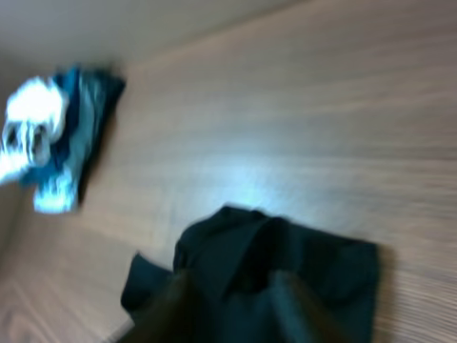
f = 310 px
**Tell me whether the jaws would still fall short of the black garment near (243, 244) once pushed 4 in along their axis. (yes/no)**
Yes.

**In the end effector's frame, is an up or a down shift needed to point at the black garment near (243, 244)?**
Down.

